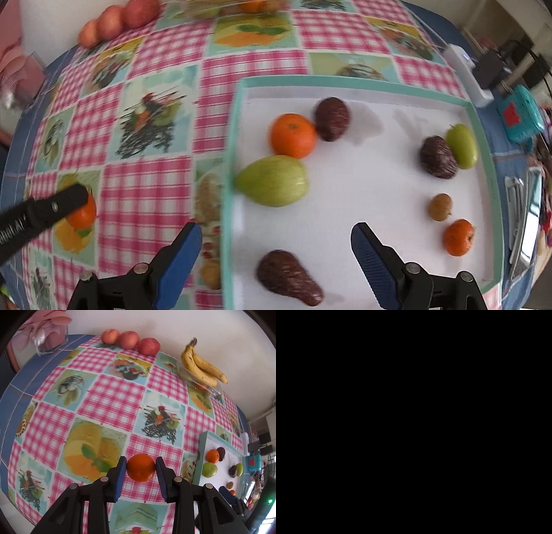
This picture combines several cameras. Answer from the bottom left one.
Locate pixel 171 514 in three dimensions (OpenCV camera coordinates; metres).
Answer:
(0.069, 0.179, 0.169)

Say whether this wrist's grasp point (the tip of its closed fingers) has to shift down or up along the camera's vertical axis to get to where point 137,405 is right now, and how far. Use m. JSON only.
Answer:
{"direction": "up", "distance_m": 0.092}

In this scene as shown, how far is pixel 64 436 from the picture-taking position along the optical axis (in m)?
0.165

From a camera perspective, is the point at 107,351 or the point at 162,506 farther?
the point at 107,351

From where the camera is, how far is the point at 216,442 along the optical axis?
251mm

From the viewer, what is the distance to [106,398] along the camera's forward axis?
0.692ft

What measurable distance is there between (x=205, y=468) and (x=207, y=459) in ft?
0.129

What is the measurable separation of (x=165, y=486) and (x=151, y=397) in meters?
0.207

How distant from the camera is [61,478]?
0.140m

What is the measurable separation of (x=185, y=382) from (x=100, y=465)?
13.39 inches

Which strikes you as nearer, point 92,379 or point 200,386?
point 92,379

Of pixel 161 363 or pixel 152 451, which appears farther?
pixel 161 363

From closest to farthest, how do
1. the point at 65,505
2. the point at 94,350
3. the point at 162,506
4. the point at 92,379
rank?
the point at 65,505, the point at 162,506, the point at 92,379, the point at 94,350

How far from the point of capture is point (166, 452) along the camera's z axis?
0.685 ft

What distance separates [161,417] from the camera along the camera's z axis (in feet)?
0.760

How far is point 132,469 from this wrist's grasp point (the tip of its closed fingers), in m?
0.028

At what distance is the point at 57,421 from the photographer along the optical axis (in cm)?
16.8

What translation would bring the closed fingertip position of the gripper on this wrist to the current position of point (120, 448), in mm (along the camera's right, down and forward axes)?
(-35, -4, 58)

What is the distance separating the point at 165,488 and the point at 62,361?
1.301ft

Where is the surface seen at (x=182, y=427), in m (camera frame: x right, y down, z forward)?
(0.102, -0.008, 0.238)

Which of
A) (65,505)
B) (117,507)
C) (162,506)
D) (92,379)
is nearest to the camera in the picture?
(65,505)

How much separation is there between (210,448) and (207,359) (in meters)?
0.358

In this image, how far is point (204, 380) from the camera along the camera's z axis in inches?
9.88

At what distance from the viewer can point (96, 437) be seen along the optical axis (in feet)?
0.597

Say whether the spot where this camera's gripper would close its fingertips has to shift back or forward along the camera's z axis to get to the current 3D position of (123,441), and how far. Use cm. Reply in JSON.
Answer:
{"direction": "forward", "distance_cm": 6.4}

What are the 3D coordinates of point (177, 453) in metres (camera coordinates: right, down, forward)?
(0.081, 0.048, 0.214)

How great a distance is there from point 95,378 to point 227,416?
485mm
